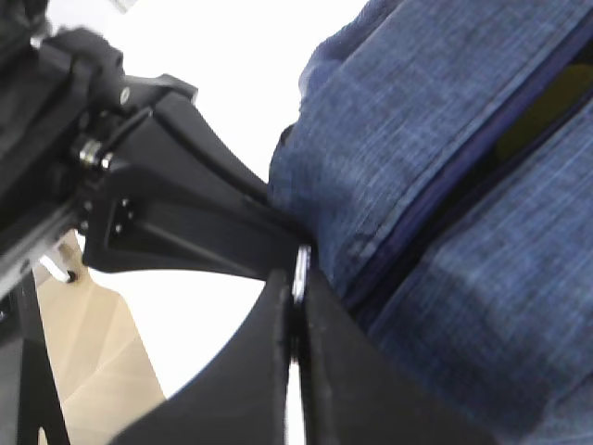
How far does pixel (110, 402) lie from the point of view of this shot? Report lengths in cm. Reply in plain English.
The camera is separated from pixel (110, 402) by 144.1cm.

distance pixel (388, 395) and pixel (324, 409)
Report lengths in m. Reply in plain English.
The vector from pixel (388, 395) to pixel (324, 409) has a length of 0.010m.

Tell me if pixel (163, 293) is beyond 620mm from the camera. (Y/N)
N

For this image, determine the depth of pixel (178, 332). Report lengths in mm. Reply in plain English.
Pixel (178, 332) has a depth from the camera of 400mm.

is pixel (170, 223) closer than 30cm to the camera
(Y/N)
Y

